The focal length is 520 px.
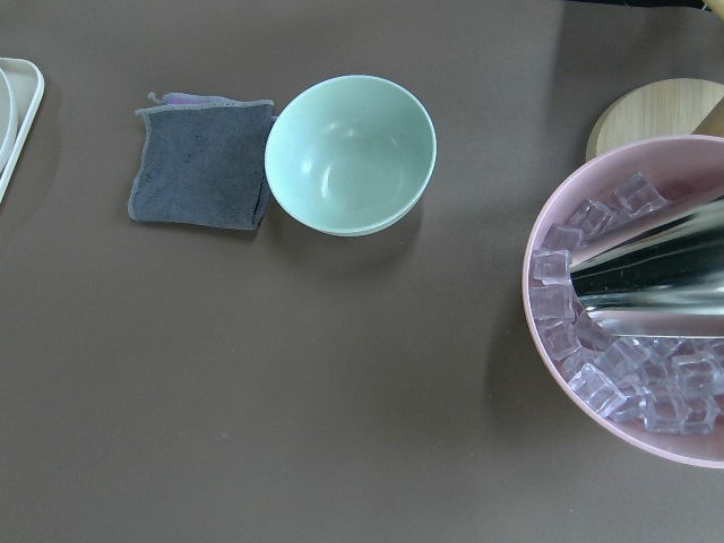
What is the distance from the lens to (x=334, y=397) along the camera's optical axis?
0.41 m

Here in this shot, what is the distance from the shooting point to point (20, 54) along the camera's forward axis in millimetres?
550

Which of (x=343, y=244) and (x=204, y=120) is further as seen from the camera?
(x=204, y=120)

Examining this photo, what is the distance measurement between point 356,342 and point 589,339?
0.17 meters

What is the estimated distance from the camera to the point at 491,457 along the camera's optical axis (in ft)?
1.25

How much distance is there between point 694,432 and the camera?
32.1 centimetres

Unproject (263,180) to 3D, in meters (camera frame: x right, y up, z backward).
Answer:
(-0.088, 0.079, -0.461)

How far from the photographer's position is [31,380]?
451 millimetres

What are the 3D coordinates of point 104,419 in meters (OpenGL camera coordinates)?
(-0.214, -0.124, -0.432)

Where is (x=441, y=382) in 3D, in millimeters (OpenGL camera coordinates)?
(60, -87, -401)

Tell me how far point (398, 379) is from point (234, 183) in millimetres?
222

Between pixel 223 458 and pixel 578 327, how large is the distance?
282 millimetres

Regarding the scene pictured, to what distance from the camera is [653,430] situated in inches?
12.72

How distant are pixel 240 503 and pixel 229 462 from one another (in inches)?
1.26

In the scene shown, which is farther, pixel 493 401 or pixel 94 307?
pixel 94 307

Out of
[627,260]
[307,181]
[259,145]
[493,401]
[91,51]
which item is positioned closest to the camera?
[627,260]

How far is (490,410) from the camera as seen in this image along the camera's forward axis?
0.39 m

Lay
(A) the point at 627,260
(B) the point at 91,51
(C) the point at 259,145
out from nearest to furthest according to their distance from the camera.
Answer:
(A) the point at 627,260 < (C) the point at 259,145 < (B) the point at 91,51

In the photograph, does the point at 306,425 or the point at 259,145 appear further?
the point at 259,145

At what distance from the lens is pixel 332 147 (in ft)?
1.46

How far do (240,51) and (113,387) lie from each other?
333mm

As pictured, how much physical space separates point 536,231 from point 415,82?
219mm

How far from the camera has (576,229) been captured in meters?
0.35
